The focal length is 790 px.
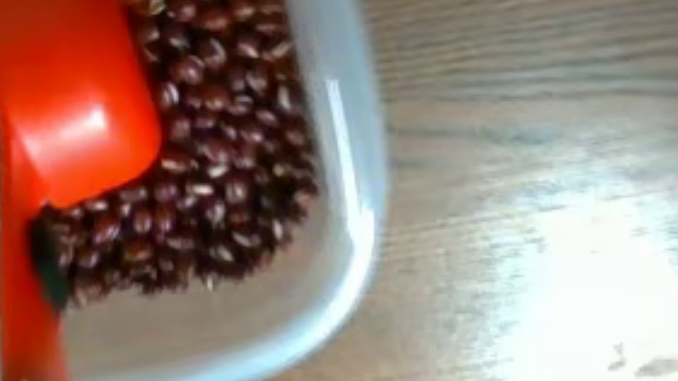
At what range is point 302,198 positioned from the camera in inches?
6.93

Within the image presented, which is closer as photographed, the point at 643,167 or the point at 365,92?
the point at 365,92

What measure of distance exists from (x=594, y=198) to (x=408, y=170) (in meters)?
0.06

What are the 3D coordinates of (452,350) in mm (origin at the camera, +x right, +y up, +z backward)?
(35, -51, -262)

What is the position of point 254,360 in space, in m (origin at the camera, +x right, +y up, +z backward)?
(-0.018, -0.036, -0.166)

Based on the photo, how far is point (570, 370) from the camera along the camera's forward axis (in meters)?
0.27

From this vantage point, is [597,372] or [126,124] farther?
[597,372]

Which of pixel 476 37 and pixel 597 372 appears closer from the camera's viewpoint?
pixel 476 37

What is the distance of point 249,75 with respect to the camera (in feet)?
0.54

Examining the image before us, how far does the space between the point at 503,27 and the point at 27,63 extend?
128 millimetres

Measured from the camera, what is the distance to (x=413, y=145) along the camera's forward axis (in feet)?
0.75

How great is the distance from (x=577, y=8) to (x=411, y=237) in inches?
3.15

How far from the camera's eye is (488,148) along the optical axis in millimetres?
232

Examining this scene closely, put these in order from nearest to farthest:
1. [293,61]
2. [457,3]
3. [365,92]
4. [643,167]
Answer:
[365,92]
[293,61]
[457,3]
[643,167]

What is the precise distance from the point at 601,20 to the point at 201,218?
12.1 centimetres

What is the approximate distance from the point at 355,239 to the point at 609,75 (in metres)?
0.11

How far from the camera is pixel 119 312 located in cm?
18.5

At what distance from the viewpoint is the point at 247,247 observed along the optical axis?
181 mm

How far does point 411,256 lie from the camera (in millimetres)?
245

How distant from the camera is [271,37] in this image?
16.1 centimetres

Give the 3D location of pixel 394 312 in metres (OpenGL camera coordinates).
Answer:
(0.017, -0.038, -0.254)

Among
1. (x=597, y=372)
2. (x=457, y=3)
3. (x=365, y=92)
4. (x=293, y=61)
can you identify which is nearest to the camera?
(x=365, y=92)

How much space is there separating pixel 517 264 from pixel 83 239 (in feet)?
0.44
